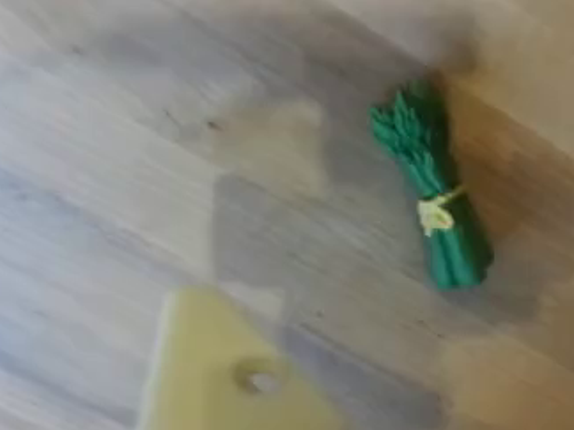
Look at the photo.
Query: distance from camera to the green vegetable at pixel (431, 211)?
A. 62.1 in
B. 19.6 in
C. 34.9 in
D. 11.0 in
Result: D. 11.0 in
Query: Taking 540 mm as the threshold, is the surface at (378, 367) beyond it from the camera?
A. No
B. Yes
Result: A. No
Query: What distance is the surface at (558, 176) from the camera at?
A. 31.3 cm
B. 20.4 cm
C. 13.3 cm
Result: A. 31.3 cm
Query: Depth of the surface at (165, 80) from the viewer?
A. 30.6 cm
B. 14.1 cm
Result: A. 30.6 cm
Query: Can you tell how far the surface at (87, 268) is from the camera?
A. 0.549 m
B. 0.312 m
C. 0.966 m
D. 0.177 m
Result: B. 0.312 m
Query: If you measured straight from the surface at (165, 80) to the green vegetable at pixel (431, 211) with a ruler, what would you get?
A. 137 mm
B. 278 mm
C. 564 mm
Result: A. 137 mm
